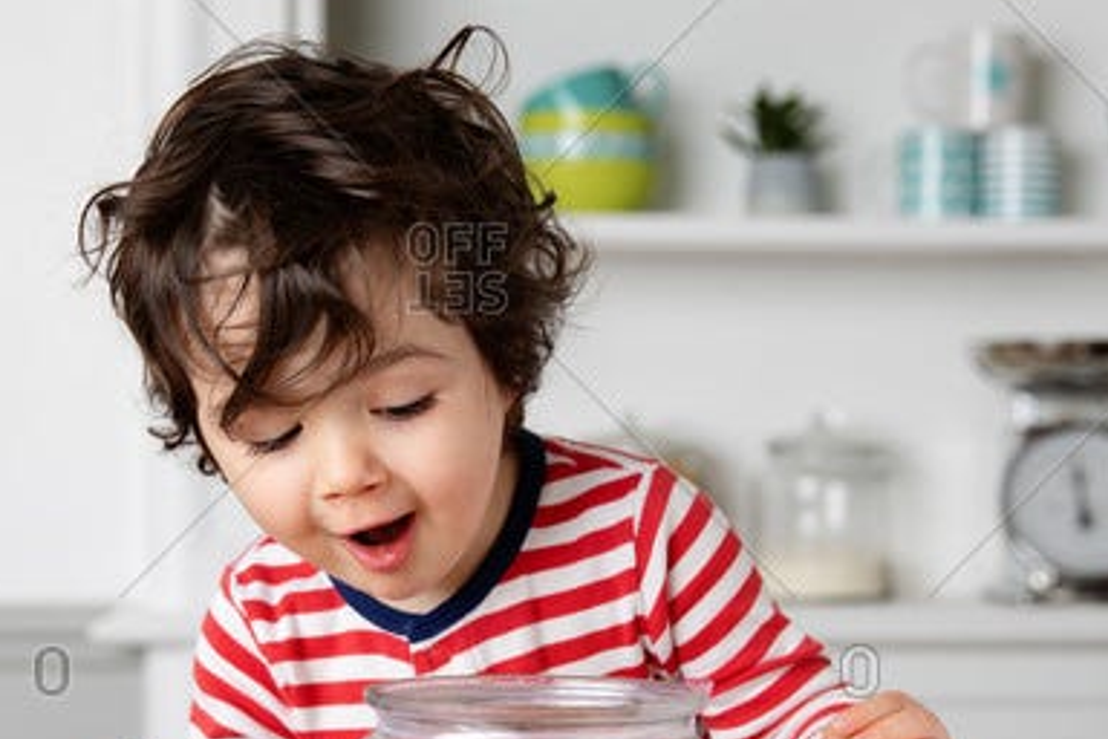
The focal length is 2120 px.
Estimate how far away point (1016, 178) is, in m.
2.55
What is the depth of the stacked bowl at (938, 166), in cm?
253.3
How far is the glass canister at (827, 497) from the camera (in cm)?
259.8
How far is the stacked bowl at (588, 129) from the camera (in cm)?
248.6
